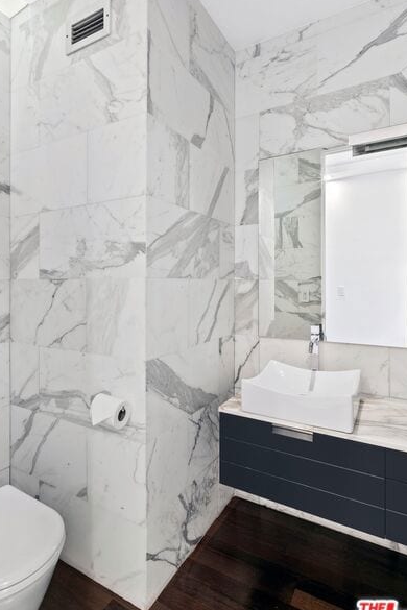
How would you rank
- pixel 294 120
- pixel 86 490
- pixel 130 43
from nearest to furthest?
1. pixel 130 43
2. pixel 86 490
3. pixel 294 120

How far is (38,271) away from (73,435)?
0.77m

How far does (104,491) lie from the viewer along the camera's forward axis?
1522mm

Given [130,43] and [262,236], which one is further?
[262,236]

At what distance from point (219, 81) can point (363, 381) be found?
68.5 inches

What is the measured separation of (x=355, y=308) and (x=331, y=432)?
68 centimetres

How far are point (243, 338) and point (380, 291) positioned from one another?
759mm

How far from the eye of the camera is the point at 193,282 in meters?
1.71

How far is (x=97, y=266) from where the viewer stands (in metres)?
1.48

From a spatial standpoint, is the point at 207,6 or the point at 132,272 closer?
the point at 132,272

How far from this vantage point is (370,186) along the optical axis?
71.1 inches

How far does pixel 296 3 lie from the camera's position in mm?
1721

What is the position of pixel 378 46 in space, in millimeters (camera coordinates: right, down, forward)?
(847, -1259, 1729)

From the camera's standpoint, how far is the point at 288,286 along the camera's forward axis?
79.1 inches

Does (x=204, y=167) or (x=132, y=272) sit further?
(x=204, y=167)

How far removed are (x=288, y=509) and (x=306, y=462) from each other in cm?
76

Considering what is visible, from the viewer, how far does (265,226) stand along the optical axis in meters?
2.04

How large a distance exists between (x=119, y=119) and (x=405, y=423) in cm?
167

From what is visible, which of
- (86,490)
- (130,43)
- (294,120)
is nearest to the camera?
(130,43)

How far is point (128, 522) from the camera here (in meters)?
1.47

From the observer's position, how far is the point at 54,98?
1.57 m

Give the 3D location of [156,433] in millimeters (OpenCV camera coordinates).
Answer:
(-192, 508, 1466)

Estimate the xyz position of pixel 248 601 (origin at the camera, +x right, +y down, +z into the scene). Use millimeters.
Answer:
(178, 1184, 1534)
